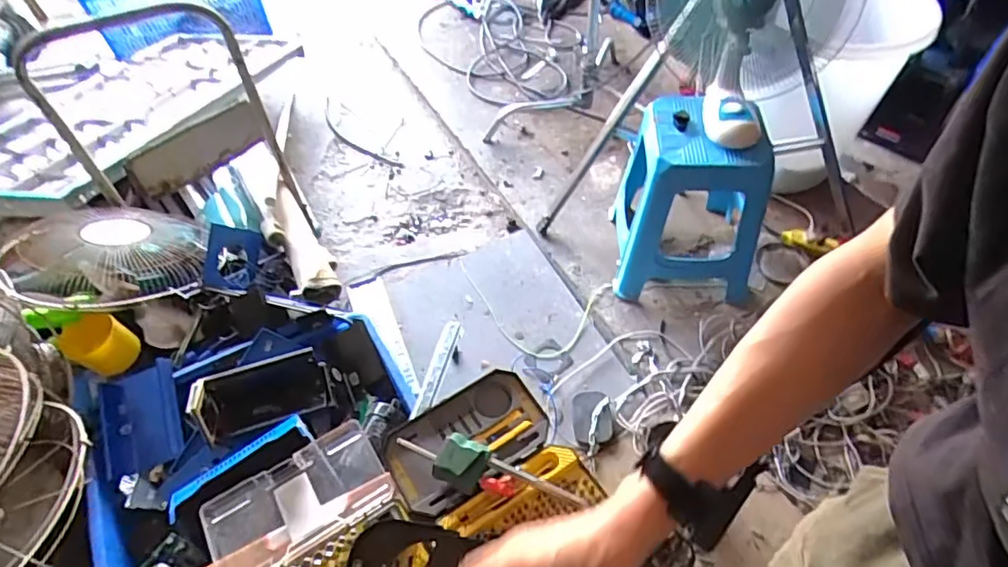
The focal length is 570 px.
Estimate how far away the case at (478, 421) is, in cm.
65.1
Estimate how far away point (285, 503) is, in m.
0.614
